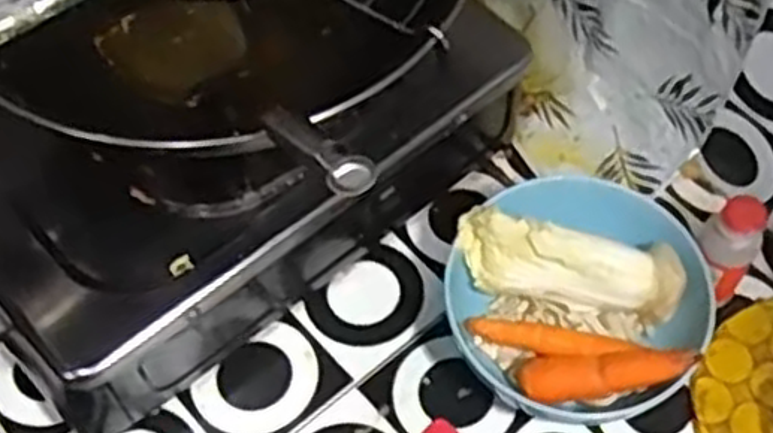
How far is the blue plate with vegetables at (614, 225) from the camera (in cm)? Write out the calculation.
Edges: (443, 300), (713, 300)
Real span ≈ 18.0 cm
Span in pixels = 713 − 443 = 270 px
Focal length ≈ 960 px
Depth = focal length × real span ÷ span in pixels = 960 × 18.0 ÷ 270 = 64.0 cm
